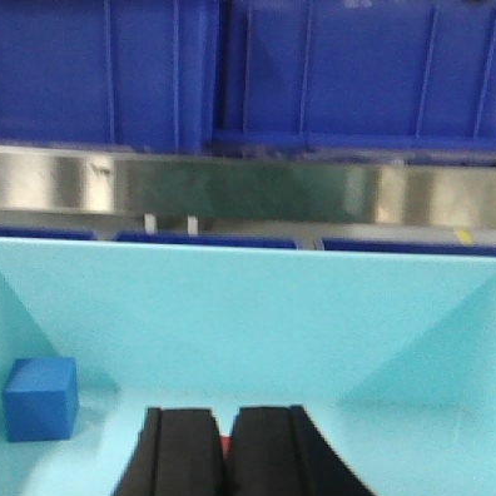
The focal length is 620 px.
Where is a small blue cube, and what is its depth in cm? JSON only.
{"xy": [40, 391], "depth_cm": 33.7}
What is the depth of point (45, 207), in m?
0.595
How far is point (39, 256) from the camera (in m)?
0.368
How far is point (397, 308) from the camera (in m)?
0.370
